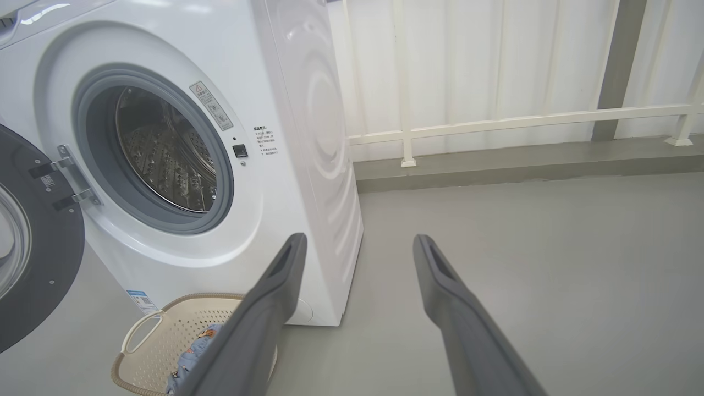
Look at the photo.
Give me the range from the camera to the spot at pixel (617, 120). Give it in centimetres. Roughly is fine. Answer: 105 centimetres.
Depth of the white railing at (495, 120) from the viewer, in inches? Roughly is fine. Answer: 43 inches.
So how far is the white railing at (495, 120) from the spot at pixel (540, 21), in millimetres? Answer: 370 millimetres.
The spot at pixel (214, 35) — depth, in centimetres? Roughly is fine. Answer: 35 centimetres.
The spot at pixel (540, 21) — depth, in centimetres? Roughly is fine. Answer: 93 centimetres.
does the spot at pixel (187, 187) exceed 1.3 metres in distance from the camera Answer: No.
